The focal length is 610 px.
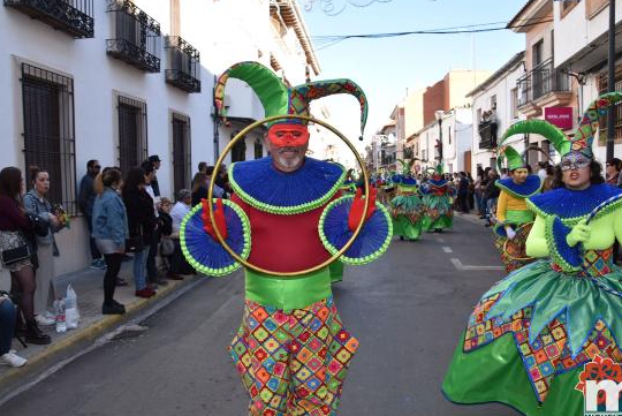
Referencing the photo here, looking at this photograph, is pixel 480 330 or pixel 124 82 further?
pixel 124 82

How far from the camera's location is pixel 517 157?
7.00 meters

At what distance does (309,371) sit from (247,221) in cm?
75

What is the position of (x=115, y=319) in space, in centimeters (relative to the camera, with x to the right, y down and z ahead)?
(-211, 121, 664)

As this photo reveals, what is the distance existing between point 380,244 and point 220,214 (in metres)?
0.78

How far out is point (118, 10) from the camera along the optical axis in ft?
36.5

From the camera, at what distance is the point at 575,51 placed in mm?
14939

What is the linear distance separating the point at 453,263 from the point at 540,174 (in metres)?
2.12

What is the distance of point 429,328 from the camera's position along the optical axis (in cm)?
609

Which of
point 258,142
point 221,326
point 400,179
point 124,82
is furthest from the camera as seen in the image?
point 258,142

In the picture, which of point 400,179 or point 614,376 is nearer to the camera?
point 614,376

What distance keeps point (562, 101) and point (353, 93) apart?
18.1 meters

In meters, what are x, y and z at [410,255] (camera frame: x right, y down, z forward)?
(1.95, 0.92, 11.90)

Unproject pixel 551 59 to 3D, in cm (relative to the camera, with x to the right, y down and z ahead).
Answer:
(792, -490, 2004)

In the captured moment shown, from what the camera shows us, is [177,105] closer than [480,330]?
No

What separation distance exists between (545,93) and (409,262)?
11.8 metres

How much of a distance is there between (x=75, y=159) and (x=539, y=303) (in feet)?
28.1

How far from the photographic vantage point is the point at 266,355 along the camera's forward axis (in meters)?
2.79

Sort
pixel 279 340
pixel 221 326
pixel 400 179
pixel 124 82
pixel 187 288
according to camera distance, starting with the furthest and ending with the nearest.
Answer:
pixel 400 179, pixel 124 82, pixel 187 288, pixel 221 326, pixel 279 340

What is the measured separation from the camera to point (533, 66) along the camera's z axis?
22844 mm

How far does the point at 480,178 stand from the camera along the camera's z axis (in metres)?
21.6

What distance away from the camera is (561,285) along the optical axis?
3.35 meters

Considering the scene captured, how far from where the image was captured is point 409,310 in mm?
6962
